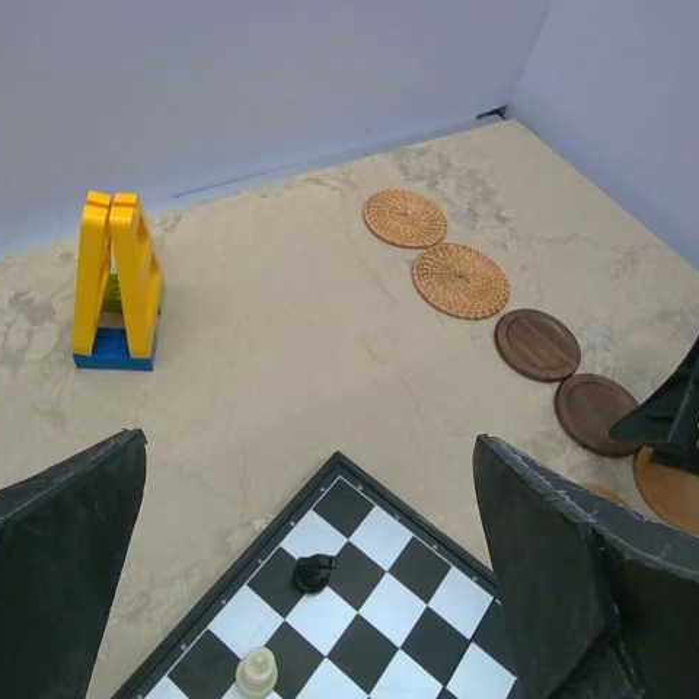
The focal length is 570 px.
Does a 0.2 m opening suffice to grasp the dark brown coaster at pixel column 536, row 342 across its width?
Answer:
yes
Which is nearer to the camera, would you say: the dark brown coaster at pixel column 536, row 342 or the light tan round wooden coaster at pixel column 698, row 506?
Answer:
the light tan round wooden coaster
